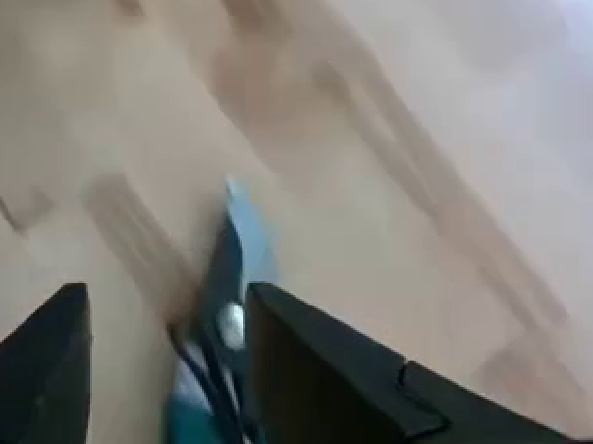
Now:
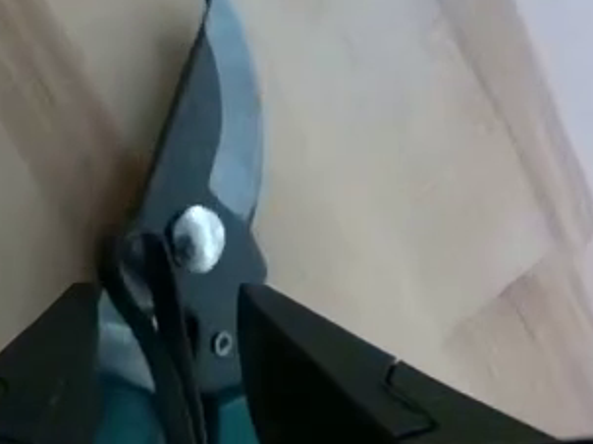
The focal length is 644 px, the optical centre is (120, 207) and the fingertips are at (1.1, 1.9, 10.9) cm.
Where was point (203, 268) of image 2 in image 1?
[239, 341]
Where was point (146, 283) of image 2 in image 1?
[200, 350]
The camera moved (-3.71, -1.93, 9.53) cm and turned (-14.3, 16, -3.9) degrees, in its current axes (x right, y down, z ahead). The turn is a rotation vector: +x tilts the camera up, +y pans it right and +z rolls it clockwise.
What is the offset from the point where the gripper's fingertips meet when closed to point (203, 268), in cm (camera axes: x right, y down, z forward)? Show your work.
Match in image 1: (239, 341)
Lens distortion: small
With the camera's turn undone = (239, 341) rotated by (14.3, -16, 3.9) degrees = (53, 178)
Shift in x = 53 - 203 = -150 px
Pixels from centre = 53 - 120 = -67 px
Depth = (focal length · move right - pixels from centre · move ahead) / shift = (644 · (-3.71) - (-67) · 9.53) / (-150) = (-2389.24 - (-638.51)) / (-150) = -1750.73 / (-150) = 11.7 cm
Right of the camera = (x - centre x) · depth / focal length = (203 - 120) · 11.7 / 644 = 1.5 cm
Down from the camera = (y - centre y) · depth / focal length = (268 - 207) · 11.7 / 644 = 1.1 cm
From the fingertips = (right, down, depth) - fingertips = (1.5, 1.1, 11.7) - (1.1, 1.9, 10.9) = (0.4, -0.8, 0.8) cm
If I closed now, would that point be between the fingertips? maybe
